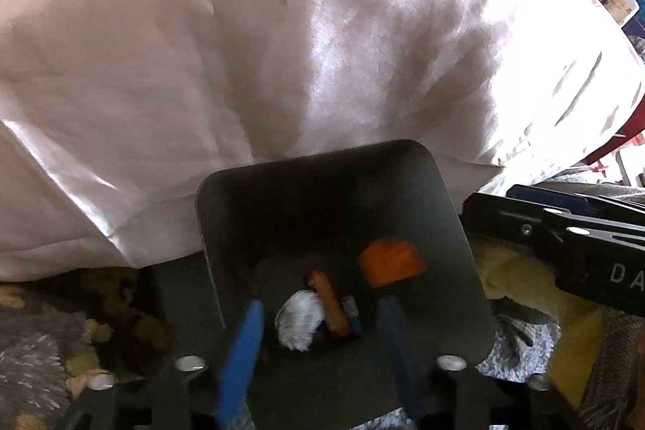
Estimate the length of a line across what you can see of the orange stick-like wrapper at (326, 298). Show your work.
Physical span ≈ 9.4 cm
Edges: (314, 270), (343, 336)
Span in the image = √((343 − 314)² + (336 − 270)²) = 72 px
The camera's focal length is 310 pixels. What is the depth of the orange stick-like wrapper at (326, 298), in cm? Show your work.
Depth = focal length × physical span ÷ span in the image = 310 × 9.4 ÷ 72 = 40.5 cm
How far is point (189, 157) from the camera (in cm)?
17.9
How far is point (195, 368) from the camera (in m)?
0.07
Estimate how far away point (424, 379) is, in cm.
7.4
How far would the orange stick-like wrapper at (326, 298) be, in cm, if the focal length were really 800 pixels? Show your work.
Depth = focal length × physical span ÷ span in the image = 800 × 9.4 ÷ 72 = 104.4 cm
